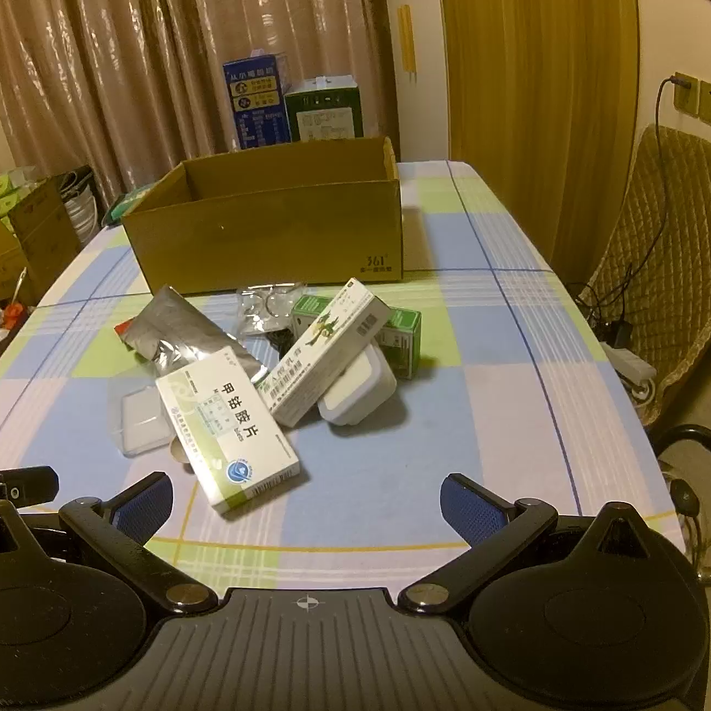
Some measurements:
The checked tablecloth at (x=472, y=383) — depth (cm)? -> 34.9 cm
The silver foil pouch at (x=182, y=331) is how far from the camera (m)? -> 0.387 m
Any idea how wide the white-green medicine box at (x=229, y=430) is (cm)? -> 7.2 cm
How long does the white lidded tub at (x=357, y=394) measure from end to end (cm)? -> 6.5 cm
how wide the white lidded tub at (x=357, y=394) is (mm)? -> 38 mm
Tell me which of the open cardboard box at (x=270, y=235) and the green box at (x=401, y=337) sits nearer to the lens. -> the green box
